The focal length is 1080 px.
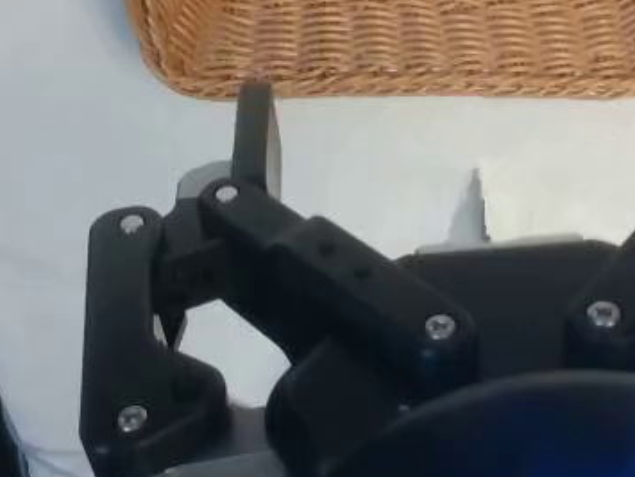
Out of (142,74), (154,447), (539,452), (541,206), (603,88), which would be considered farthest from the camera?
(541,206)

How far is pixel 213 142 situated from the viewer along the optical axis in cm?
68.3

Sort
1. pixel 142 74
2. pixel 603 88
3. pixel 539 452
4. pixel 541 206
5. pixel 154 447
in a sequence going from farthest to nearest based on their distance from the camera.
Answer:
1. pixel 541 206
2. pixel 142 74
3. pixel 603 88
4. pixel 154 447
5. pixel 539 452

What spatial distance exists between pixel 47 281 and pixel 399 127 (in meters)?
0.28

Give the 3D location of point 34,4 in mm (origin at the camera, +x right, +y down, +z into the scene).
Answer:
(-158, -131, 610)

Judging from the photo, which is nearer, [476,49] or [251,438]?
[251,438]

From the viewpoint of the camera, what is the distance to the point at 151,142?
0.68 metres

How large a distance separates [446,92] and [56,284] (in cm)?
34.1

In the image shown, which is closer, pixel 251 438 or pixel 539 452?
pixel 539 452

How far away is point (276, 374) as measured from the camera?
849mm

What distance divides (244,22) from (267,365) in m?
0.33

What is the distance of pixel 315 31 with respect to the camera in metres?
0.59

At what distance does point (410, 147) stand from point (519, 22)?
0.12 m

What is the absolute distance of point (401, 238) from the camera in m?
0.74

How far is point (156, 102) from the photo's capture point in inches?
26.00

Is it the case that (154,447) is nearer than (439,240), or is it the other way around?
(154,447)

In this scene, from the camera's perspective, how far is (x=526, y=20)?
1.942 ft

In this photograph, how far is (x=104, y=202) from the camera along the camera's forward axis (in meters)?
0.72

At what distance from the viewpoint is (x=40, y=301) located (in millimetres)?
791

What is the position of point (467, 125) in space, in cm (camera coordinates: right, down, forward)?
(9.2, -6.9, 66.8)

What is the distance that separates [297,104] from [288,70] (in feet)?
0.25

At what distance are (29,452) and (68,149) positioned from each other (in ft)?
1.16

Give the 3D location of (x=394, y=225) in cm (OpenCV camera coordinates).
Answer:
(5.2, -0.8, 72.6)
